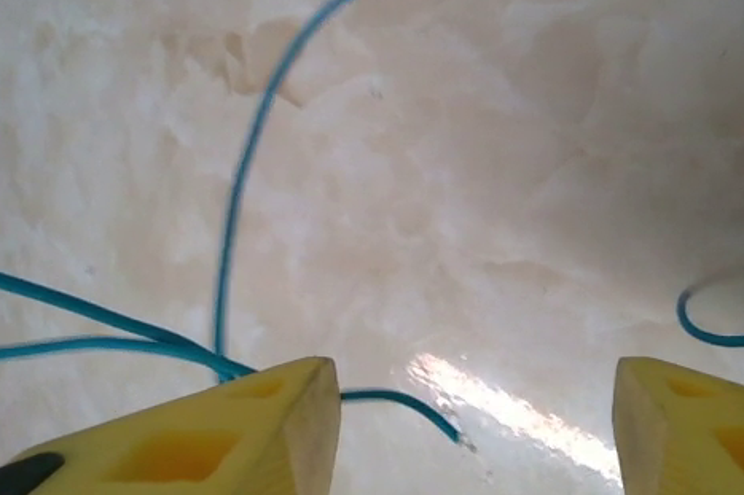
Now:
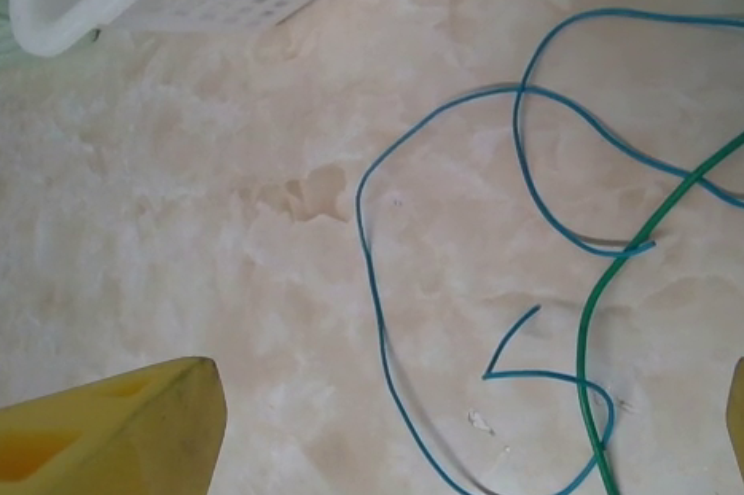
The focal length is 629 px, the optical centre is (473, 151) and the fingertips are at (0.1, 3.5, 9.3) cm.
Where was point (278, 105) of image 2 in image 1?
out of view
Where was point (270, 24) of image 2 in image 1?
out of view
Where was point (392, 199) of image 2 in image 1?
[368, 87]
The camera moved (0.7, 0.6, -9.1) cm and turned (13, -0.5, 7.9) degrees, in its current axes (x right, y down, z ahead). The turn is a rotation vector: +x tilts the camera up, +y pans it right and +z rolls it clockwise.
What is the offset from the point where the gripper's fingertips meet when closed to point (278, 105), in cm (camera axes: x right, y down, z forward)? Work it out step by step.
Match in image 1: out of view, so can't triangulate
Estimated depth ~ 32.3 cm
Right of the camera = (x - centre x) * depth / focal length = (278 - 473) * 32.3 / 629 = -10.0 cm
Down from the camera = (y - centre y) * depth / focal length = (105 - 151) * 32.3 / 629 = -2.4 cm
Offset = (right, down, depth) - fingertips = (-10.0, -2.4, 32.3) - (0.1, 3.5, 9.3) = (-10.1, -5.9, 23.0) cm
Is that point where the fingertips would close? no
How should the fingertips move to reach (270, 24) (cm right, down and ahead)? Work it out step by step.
Match in image 1: out of view, so can't triangulate
Estimated depth ~ 32.0 cm
Right of the camera = (x - centre x) * depth / focal length = (270 - 473) * 32.0 / 629 = -10.3 cm
Down from the camera = (y - centre y) * depth / focal length = (24 - 151) * 32.0 / 629 = -6.5 cm
Offset = (right, down, depth) - fingertips = (-10.3, -6.5, 32.0) - (0.1, 3.5, 9.3) = (-10.4, -10.0, 22.7) cm
Is that point where the fingertips would close? no
